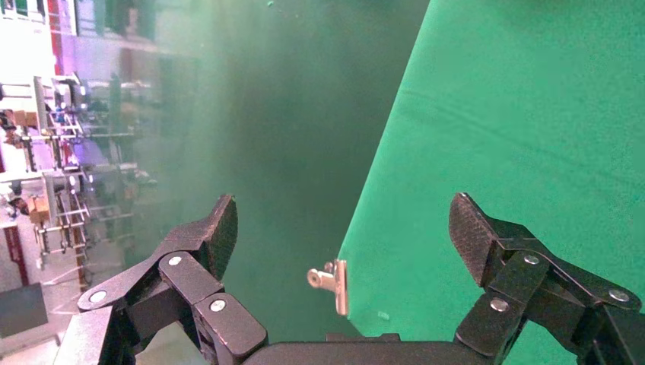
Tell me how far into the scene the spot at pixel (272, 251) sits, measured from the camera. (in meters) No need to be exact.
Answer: About 0.55 m
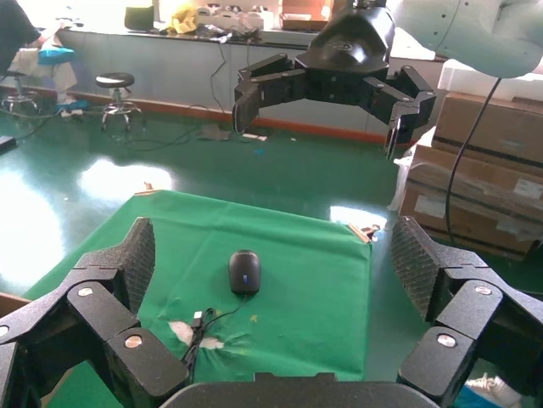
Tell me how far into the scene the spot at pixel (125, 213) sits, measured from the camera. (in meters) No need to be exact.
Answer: About 0.84 m
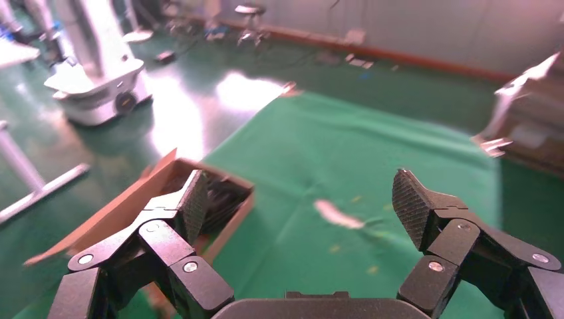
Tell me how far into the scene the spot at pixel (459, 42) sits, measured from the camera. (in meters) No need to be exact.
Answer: About 2.63 m
